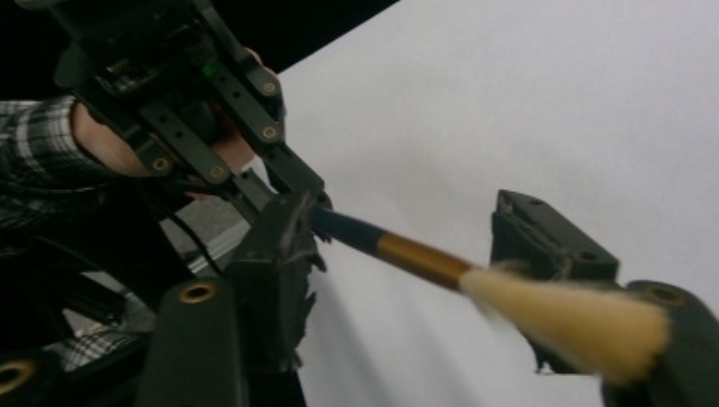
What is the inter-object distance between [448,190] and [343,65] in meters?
0.229

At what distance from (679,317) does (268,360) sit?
0.070m

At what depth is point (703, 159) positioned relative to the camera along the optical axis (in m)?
0.213

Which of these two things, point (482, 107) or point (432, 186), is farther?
point (482, 107)

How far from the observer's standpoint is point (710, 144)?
0.217 metres

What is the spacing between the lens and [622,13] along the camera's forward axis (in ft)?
1.012

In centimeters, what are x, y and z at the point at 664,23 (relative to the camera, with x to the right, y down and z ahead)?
(22.2, -13.1, 28.5)

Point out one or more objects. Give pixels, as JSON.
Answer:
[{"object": "brush", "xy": [493, 282]}]

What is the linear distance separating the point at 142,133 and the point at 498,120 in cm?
23.4

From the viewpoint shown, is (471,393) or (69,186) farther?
(69,186)

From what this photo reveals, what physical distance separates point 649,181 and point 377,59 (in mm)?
280

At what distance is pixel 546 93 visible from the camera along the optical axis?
0.955ft

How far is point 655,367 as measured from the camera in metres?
0.056

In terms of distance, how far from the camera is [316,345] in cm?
24.5

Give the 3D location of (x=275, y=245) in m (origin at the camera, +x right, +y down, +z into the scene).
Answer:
(-0.016, 0.008, 0.078)

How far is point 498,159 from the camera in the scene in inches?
10.72

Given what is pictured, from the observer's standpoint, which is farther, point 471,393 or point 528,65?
point 528,65

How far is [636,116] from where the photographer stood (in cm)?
24.7
